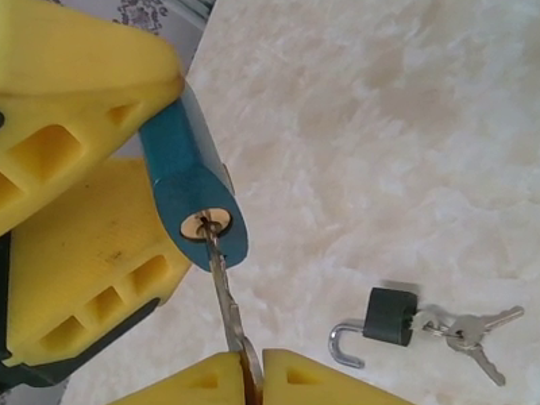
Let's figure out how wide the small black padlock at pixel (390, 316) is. 0.027 meters
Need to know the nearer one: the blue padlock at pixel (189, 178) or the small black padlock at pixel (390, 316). the blue padlock
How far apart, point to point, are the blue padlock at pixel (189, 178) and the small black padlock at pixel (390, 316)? 0.255 meters
